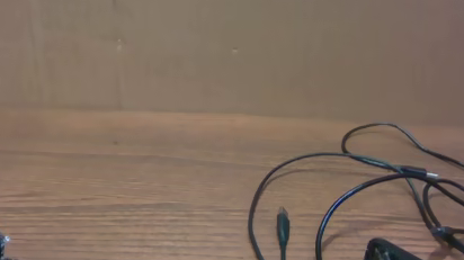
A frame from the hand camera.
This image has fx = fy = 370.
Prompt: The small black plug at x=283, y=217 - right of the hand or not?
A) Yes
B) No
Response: A

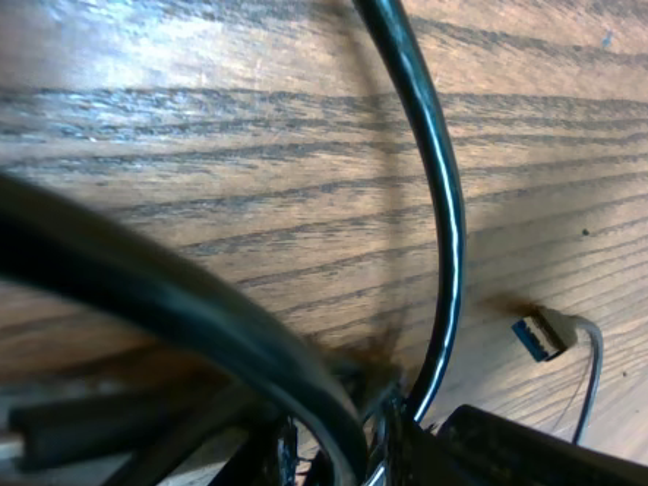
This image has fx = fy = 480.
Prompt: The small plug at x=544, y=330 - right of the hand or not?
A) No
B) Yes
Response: B

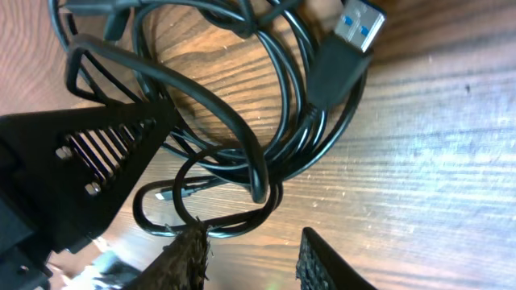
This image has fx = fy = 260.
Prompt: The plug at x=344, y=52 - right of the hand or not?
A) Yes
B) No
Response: A

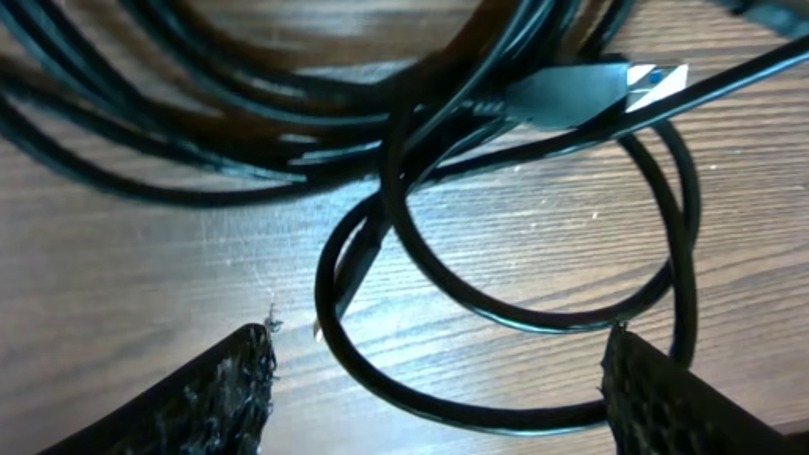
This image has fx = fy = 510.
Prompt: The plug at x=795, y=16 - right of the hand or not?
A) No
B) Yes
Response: B

